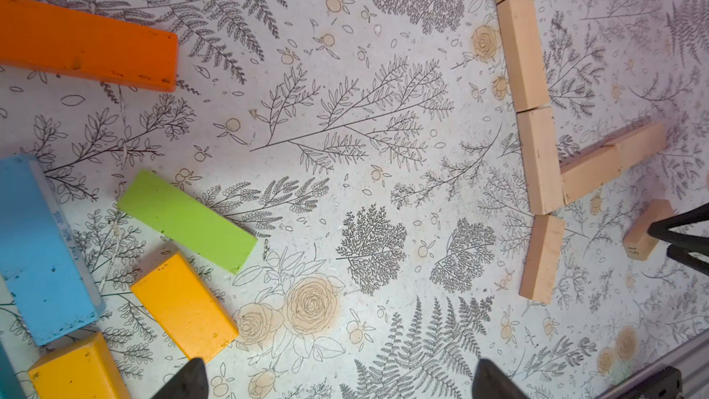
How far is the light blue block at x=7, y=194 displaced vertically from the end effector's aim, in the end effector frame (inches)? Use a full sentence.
Seen from the wrist camera, the light blue block at x=7, y=194 sits off the gripper axis vertically, at 0.6 inches up.
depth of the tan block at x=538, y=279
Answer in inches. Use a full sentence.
The tan block at x=538, y=279 lies at roughly 11.6 inches from the camera.
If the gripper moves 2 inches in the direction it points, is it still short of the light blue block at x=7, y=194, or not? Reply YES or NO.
YES
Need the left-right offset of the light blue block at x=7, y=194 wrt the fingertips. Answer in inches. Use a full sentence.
The TCP must translate sideways to align with the light blue block at x=7, y=194, by 6.4 inches left.
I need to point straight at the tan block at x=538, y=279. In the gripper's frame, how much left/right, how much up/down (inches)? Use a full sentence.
To line the gripper up with the tan block at x=538, y=279 in its own frame, it should move 7.0 inches right and 4.5 inches down.
